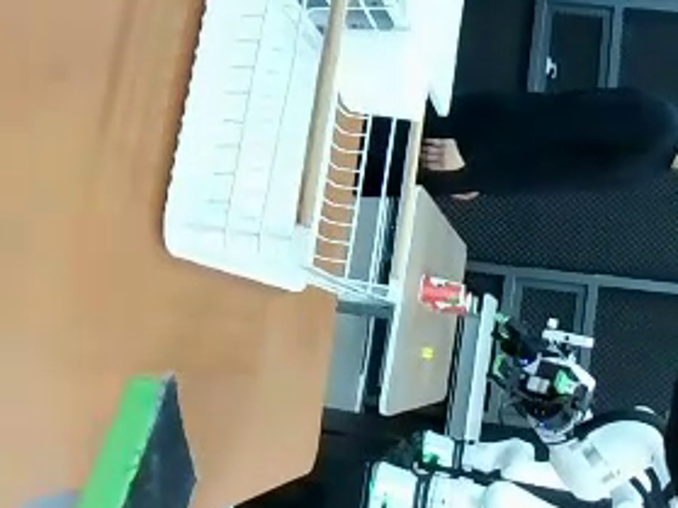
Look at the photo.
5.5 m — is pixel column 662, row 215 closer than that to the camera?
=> yes
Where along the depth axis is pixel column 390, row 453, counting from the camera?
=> 2.04 m
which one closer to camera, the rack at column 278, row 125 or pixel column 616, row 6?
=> the rack at column 278, row 125
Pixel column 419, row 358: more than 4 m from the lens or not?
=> no
